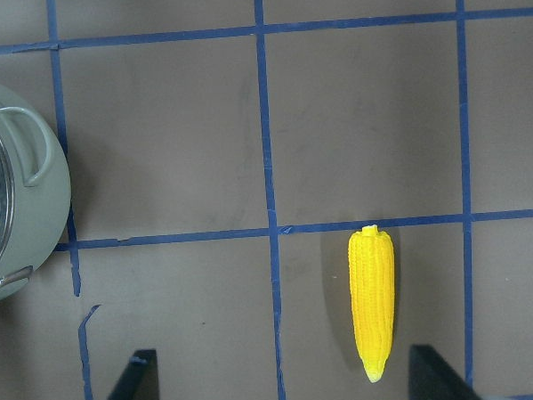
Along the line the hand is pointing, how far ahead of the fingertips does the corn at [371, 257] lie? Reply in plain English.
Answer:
The fingertips would come level with the corn at [371, 257] after a forward move of 11.8 inches.
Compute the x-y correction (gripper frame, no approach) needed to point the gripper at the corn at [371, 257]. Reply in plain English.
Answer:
To line the gripper up with the corn at [371, 257] in its own frame, it should move 4.7 inches right and 1.1 inches down.
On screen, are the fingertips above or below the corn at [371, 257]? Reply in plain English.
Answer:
The fingertips appear below the corn at [371, 257] in the picture.
